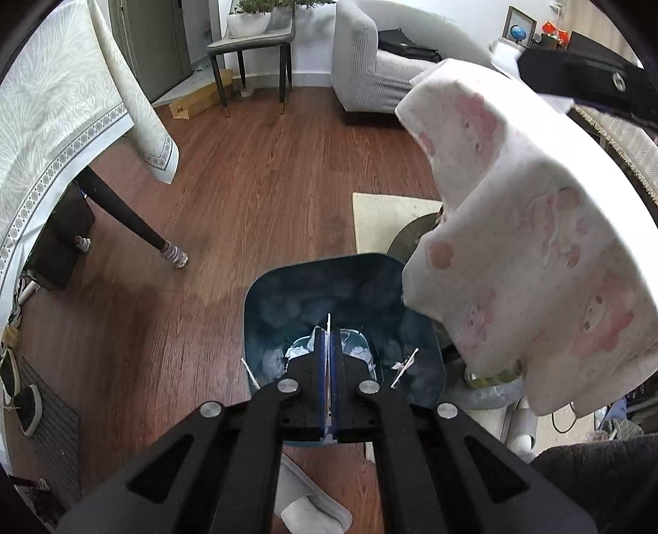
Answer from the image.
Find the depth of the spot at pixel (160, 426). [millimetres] 421 mm.
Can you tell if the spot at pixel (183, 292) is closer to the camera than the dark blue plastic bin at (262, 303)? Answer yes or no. No.
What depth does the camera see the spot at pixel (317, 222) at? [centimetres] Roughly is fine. 73 cm.
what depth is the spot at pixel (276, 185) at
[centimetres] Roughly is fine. 80 cm.
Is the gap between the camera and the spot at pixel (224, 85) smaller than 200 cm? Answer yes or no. Yes.
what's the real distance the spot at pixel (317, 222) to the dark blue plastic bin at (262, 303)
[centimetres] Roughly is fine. 42 cm.
